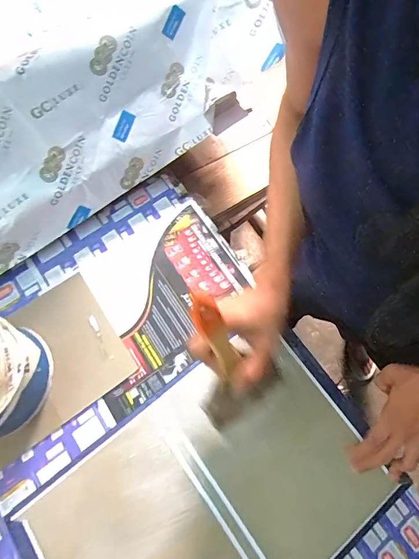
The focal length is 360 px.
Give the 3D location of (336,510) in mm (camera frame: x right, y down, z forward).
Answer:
(163, 289, 497)

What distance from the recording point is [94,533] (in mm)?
503

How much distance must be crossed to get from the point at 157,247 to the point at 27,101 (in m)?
0.314

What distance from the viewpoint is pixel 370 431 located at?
19.36 inches

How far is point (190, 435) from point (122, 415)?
0.506ft

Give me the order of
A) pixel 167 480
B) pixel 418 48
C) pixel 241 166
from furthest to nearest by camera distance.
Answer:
1. pixel 241 166
2. pixel 167 480
3. pixel 418 48

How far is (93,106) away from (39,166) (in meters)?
0.131

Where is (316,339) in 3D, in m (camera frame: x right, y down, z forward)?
(0.415, 0.222, 1.419)

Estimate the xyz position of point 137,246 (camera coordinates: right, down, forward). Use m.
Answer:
(-0.137, -0.068, 0.703)

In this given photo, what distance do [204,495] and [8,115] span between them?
0.603m

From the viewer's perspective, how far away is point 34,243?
0.657 m

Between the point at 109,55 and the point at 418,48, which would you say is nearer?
the point at 418,48

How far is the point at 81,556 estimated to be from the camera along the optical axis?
1.626 feet

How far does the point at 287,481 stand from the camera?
1.650 feet

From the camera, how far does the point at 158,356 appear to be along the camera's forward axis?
65.2cm

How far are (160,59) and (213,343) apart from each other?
0.497 m

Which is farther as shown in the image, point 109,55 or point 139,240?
point 139,240

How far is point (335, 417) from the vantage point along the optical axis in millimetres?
520

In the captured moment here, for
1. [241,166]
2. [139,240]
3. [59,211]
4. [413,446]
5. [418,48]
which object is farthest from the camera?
[241,166]

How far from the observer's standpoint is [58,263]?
0.696 meters

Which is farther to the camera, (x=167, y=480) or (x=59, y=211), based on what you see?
(x=59, y=211)

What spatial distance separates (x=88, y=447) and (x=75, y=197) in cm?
40.1

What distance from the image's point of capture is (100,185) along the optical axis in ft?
2.100
